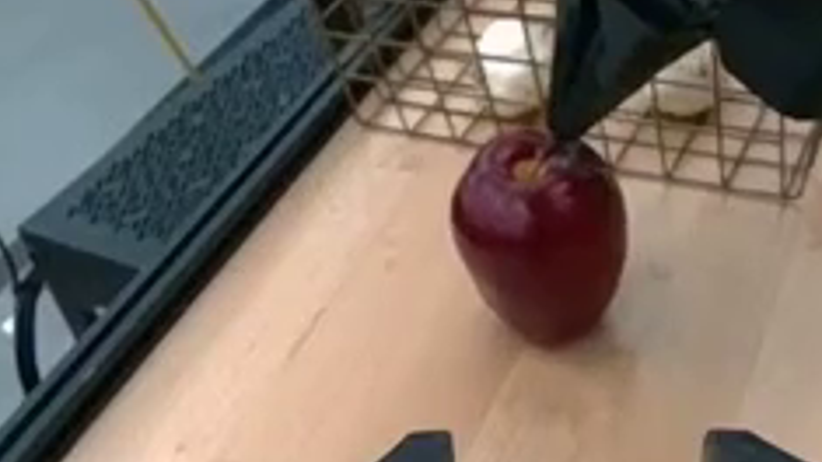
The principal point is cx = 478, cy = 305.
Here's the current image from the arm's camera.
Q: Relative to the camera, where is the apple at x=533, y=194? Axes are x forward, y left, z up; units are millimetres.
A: (445, -22, 44)
